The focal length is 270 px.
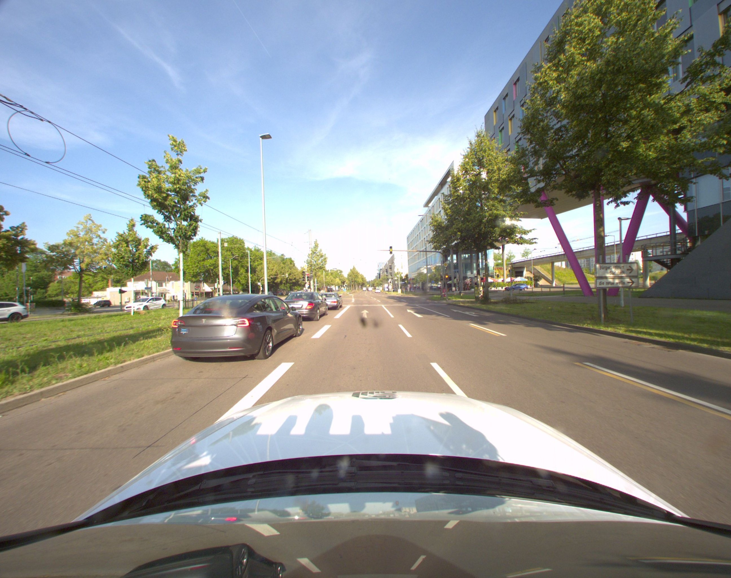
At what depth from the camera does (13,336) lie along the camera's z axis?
1079cm

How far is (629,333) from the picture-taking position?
794cm

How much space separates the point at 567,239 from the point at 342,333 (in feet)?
92.1

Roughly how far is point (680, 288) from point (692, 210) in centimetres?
575

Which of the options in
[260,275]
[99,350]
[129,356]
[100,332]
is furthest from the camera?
[260,275]

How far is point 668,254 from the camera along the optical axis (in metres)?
20.6

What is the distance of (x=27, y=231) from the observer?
23569 mm

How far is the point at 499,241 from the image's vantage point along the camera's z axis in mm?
19853

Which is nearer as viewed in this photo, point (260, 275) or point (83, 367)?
point (83, 367)

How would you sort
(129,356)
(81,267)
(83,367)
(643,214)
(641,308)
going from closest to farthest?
1. (83,367)
2. (129,356)
3. (641,308)
4. (643,214)
5. (81,267)

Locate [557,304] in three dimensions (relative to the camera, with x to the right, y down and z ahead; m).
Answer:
(12.54, 1.11, 18.38)

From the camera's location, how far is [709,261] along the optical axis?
15.8 meters

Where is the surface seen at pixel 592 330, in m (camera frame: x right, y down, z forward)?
(7.30, 1.40, 9.01)

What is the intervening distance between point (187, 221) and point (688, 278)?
87.9ft

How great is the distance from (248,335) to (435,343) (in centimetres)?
473

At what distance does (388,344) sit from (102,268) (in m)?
41.3

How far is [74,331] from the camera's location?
11.4m

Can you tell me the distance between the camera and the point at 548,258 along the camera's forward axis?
62.3 metres

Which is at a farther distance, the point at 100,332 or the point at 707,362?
the point at 100,332

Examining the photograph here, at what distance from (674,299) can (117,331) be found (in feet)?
97.5

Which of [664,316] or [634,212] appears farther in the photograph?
[634,212]

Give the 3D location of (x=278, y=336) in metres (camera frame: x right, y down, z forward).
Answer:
(-2.31, 1.22, 6.87)

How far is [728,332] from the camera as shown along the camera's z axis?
25.2ft
